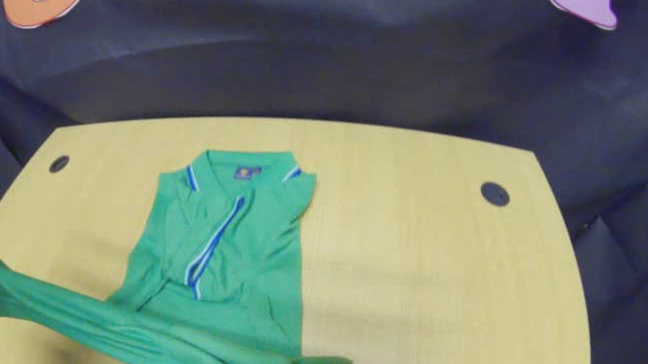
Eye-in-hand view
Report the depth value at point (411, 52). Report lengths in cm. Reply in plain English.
From the viewpoint of this photo, point (411, 52) is 47.6cm away.
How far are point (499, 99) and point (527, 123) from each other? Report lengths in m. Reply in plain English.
Straight-line distance, point (499, 99) to point (527, 123): 0.090m.
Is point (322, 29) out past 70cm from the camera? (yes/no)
No
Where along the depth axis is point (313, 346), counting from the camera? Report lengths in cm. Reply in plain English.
The distance from the camera to point (313, 346) is 30.1cm.
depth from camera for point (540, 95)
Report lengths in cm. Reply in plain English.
From where the picture was taken, point (540, 95) is about 48.2cm away.
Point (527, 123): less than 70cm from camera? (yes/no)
Yes
